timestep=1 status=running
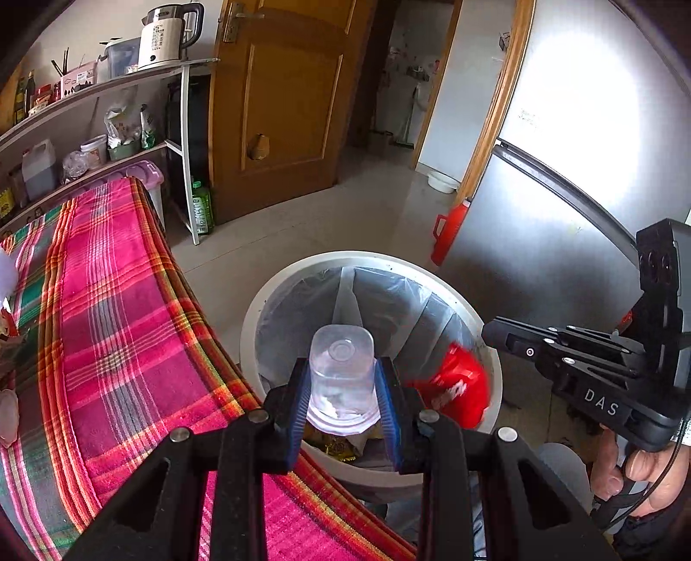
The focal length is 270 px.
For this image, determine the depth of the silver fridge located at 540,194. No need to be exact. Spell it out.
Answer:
sixteen inches
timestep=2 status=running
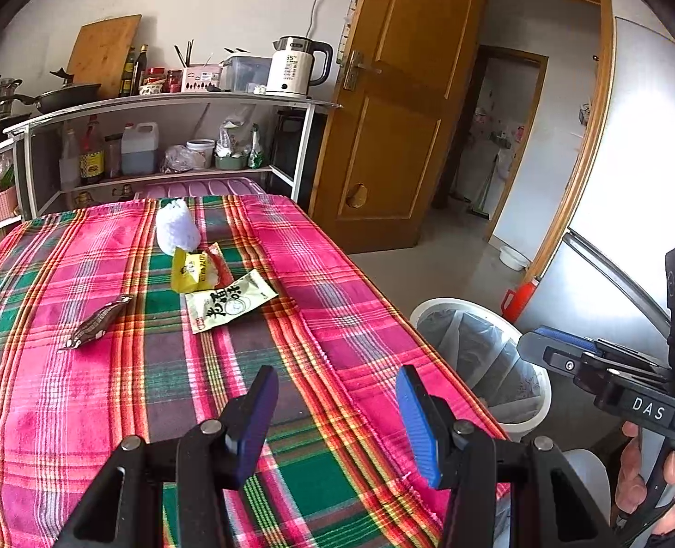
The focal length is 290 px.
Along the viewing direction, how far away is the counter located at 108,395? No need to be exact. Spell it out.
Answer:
five inches
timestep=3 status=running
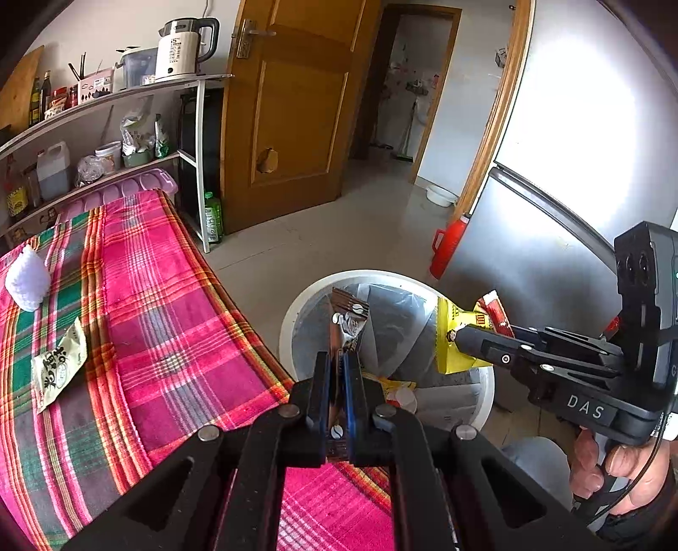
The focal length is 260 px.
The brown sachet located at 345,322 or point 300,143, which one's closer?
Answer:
the brown sachet located at 345,322
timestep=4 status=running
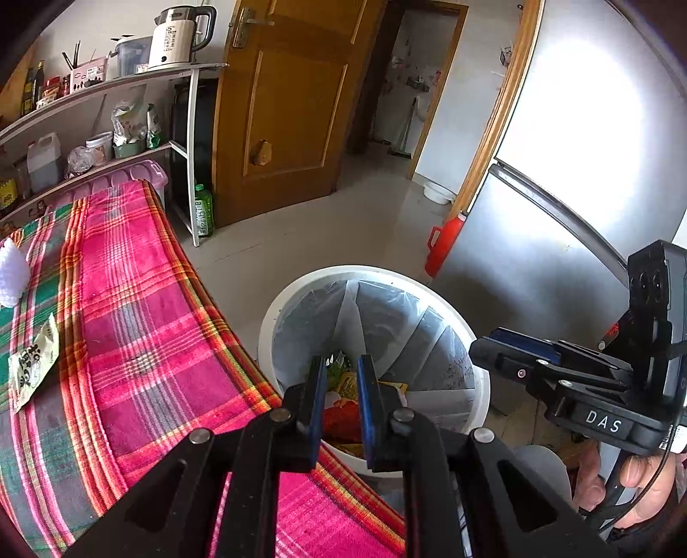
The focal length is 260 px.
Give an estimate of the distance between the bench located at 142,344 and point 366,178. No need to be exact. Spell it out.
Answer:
eighty-five inches
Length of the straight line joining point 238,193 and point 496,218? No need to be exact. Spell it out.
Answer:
forty inches
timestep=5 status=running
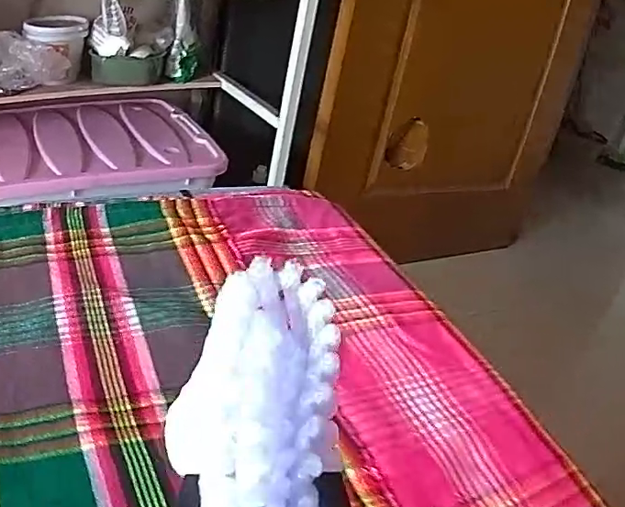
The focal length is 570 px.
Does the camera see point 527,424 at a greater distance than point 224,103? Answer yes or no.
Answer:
no
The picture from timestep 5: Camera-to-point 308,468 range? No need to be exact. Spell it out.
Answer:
four inches
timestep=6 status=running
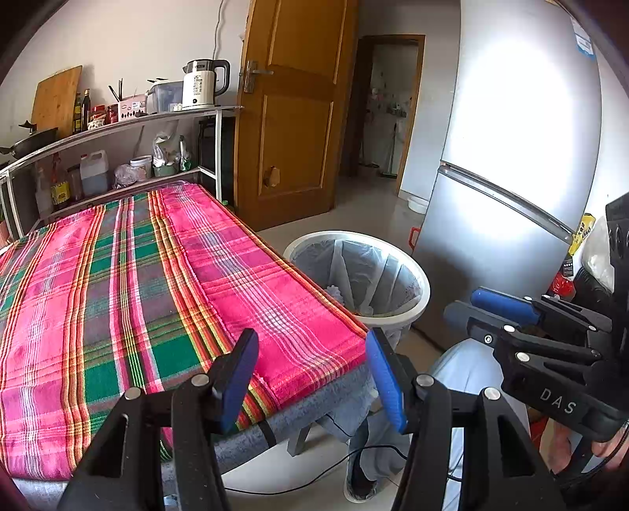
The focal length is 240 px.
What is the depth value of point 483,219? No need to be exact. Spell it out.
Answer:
twenty-two inches
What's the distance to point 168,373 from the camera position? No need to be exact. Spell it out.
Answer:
six inches
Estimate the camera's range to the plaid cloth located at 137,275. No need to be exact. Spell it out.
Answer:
nine inches
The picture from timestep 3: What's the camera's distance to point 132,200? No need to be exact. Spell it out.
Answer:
twelve inches
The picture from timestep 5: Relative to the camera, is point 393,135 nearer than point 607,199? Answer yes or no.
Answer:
yes
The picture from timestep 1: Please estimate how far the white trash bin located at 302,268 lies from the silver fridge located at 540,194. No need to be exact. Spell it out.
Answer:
twenty inches
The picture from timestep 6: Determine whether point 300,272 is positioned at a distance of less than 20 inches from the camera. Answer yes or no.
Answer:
yes
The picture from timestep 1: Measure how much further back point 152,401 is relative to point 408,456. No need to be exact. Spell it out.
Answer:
two inches
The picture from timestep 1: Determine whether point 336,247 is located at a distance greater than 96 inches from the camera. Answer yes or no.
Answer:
no
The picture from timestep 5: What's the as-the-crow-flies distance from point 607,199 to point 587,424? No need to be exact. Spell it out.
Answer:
seventy-one inches
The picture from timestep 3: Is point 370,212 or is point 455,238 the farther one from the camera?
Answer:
point 370,212
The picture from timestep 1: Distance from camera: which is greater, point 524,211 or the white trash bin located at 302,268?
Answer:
point 524,211
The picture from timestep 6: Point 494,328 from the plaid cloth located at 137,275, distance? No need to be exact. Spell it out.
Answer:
thirteen inches
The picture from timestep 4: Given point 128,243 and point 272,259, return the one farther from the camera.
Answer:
point 272,259
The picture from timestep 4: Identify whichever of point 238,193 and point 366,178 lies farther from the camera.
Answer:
point 366,178
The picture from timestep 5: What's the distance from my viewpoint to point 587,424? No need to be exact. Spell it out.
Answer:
forty-two inches
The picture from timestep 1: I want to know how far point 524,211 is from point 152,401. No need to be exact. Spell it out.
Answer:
twenty-five inches
